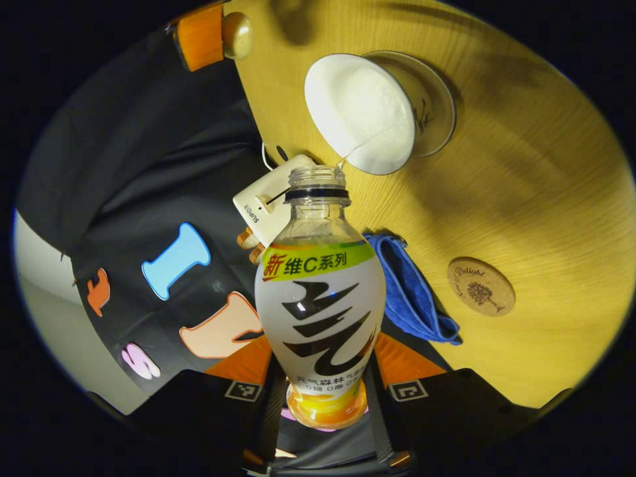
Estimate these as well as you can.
(1) Are the camera and the spot at (319, 150) separated by more than 200 millimeters? Write 1 for yes and 0 for no.
Solution: 1
(2) From this vantage point, how far off is the spot at (368, 346) (millimeters)? No need to be exact. Tell me briefly.
Solution: 85 millimeters from the camera.
(3) Need to know the nearer one: the spot at (499, 178) or the spot at (483, 336). Tell me briefly.
Solution: It's the spot at (499, 178).
(4) Depth estimate for the spot at (266, 178), please. Use millimeters. No need to be exact. Tell me briefly.
Solution: Looks like 370 millimeters.
(5) Let me know whether the spot at (362, 305) is farther from the camera than 52 millimeters. Write 1 for yes and 0 for no.
Solution: 1
(6) Where along the depth axis is the spot at (384, 343), counting from the camera (millimeters)? No need to be exact. Tell me briefly.
Solution: 105 millimeters or so.
